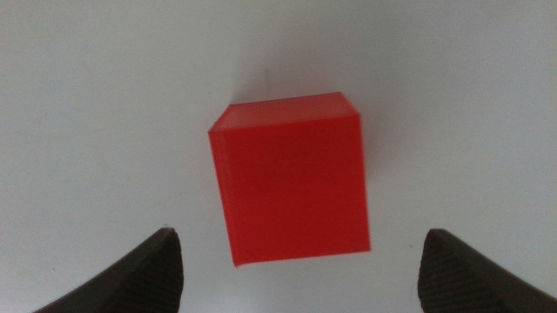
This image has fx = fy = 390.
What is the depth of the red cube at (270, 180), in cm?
13.8
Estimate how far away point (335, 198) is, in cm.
13.8
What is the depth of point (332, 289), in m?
0.203
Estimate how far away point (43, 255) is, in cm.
19.7
